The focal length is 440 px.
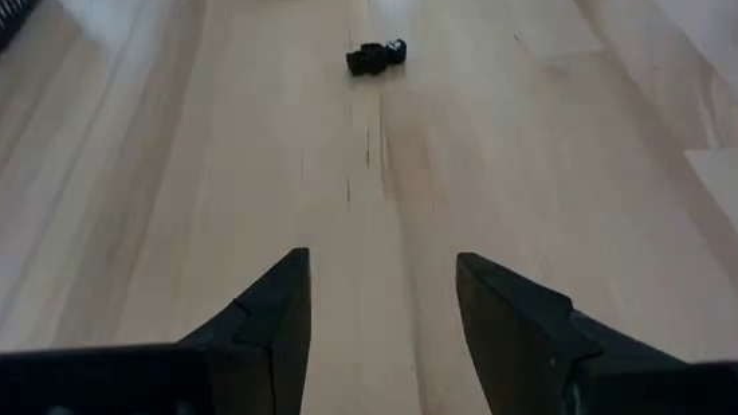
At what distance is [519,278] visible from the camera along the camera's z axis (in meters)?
0.091

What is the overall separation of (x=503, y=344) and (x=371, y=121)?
0.158 metres

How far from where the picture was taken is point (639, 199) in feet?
0.613

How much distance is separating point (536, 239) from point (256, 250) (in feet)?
0.377

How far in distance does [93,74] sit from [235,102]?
3.87 inches

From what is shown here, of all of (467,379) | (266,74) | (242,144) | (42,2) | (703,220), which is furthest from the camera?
(42,2)

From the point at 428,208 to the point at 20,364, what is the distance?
16.4 cm

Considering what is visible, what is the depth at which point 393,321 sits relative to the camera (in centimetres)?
16.1

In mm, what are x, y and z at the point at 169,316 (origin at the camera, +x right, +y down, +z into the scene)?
(-77, 42, 166)

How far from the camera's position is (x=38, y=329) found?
0.544ft

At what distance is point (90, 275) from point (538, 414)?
0.586ft

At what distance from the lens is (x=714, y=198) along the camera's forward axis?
0.185 metres

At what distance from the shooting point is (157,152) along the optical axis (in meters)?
0.216

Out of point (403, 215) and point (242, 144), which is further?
point (242, 144)

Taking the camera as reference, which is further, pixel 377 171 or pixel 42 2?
pixel 42 2

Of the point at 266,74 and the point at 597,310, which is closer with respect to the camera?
the point at 597,310

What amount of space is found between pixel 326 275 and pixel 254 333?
109 millimetres

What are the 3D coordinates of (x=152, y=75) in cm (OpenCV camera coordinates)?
(-12.8, -7.8, 25.3)

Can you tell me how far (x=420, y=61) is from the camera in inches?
9.79

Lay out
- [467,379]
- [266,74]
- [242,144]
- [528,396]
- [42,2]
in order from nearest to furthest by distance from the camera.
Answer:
[528,396], [467,379], [242,144], [266,74], [42,2]

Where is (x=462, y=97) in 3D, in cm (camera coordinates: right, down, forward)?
(4.9, -5.8, 23.0)

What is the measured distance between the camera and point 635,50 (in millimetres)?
246

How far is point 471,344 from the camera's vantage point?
9.8 centimetres
